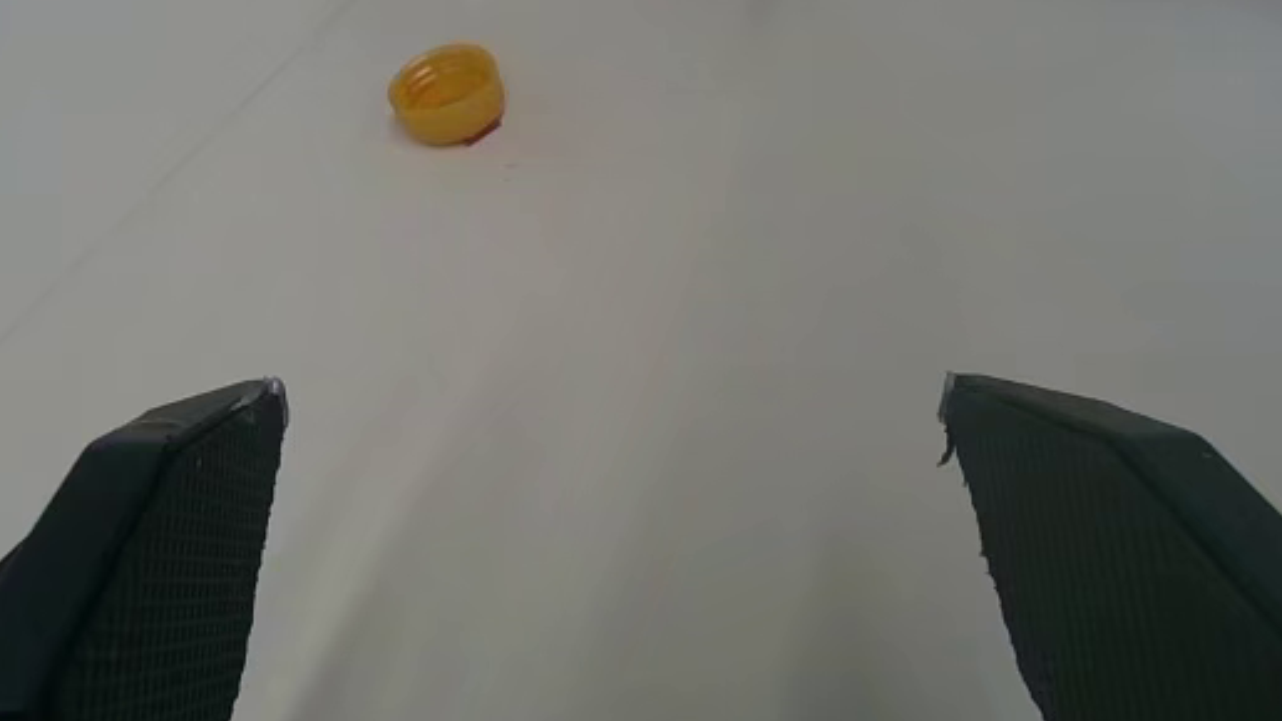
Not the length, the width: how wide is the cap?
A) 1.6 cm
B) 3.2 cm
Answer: B)
